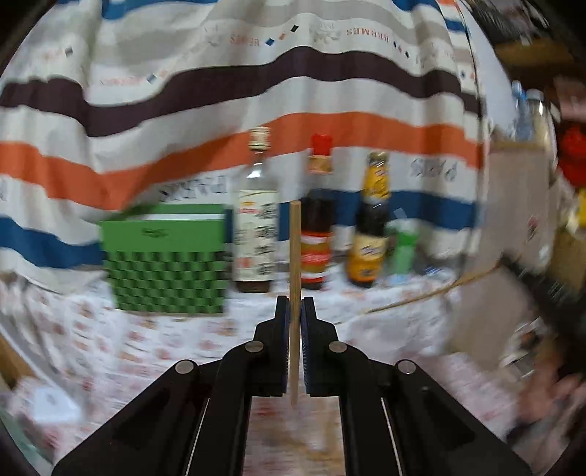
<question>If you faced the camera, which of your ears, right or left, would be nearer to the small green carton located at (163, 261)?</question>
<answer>Right.</answer>
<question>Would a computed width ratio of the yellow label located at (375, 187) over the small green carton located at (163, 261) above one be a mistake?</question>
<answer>Yes.</answer>
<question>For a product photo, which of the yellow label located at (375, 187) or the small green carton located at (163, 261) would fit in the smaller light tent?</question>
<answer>The yellow label.</answer>
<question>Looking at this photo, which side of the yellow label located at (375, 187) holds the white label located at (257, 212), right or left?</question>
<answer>Left.</answer>
